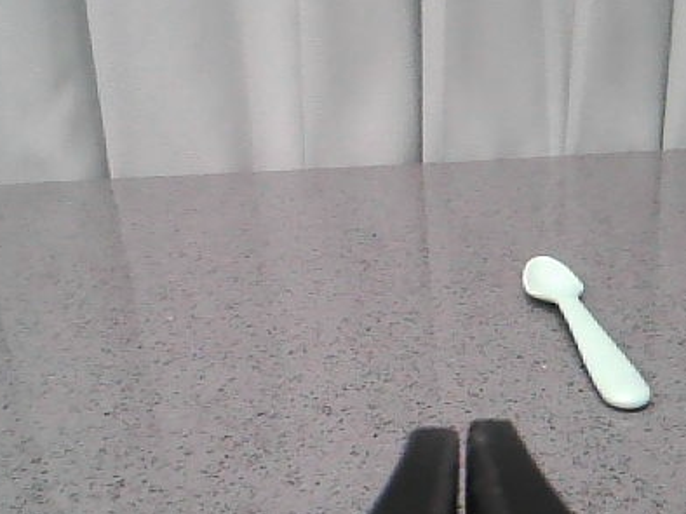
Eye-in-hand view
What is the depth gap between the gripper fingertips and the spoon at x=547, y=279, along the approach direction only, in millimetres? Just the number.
345

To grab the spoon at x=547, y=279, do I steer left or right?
right

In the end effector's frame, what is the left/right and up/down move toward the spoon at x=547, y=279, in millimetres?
right 58, then down 110

